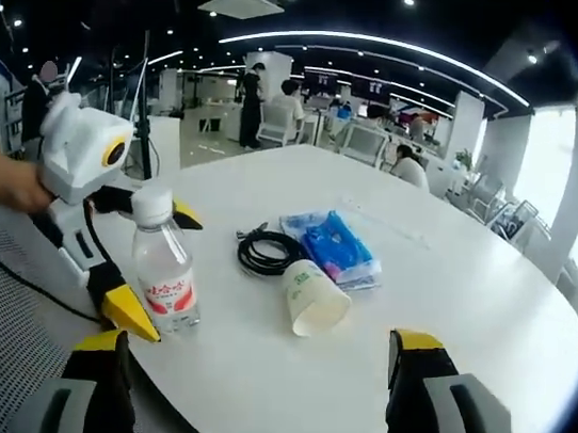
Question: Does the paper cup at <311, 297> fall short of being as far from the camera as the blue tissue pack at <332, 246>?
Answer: yes

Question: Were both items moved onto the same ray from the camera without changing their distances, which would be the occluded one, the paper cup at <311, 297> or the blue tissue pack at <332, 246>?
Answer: the blue tissue pack

